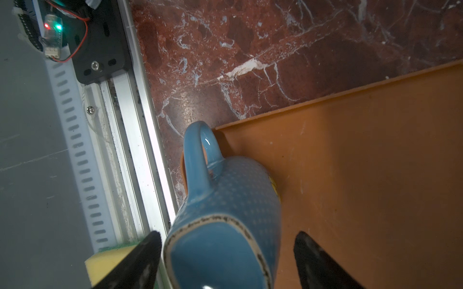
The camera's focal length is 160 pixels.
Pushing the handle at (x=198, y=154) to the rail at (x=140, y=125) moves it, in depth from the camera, farther
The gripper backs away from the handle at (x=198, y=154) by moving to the right.
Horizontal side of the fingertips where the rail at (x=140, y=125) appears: left
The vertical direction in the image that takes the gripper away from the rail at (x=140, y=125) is down.
